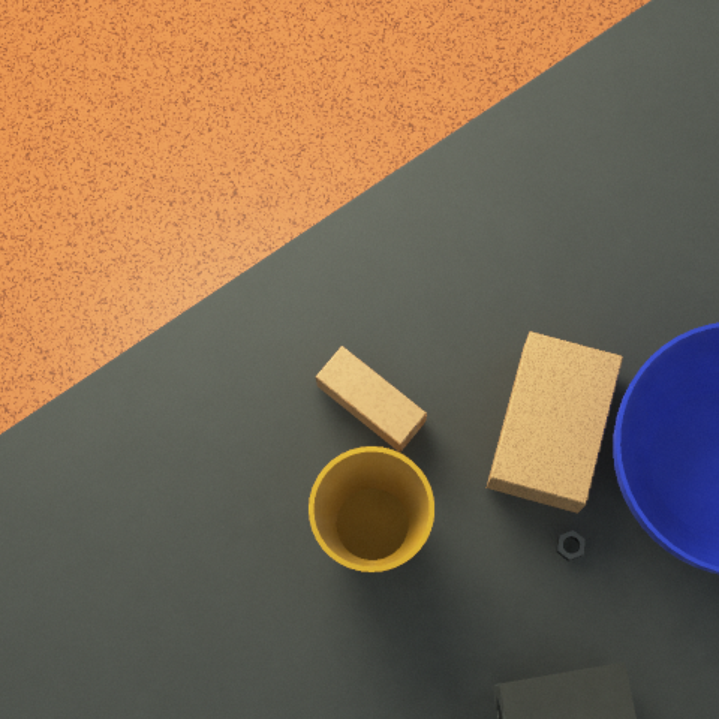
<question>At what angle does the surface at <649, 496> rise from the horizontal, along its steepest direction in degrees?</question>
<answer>46 deg.</answer>
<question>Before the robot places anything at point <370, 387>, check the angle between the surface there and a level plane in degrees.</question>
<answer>0 deg.</answer>
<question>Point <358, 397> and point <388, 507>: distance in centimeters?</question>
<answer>7 centimeters.</answer>
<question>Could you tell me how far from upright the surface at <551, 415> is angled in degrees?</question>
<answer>90 deg.</answer>
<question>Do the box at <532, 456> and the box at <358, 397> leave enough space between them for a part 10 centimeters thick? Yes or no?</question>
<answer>No.</answer>
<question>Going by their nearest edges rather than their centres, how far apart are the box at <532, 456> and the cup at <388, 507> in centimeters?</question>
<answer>4 centimeters.</answer>
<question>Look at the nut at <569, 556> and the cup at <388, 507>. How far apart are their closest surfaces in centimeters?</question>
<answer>9 centimeters.</answer>
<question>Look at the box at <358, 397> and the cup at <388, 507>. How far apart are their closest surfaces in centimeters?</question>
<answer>2 centimeters.</answer>
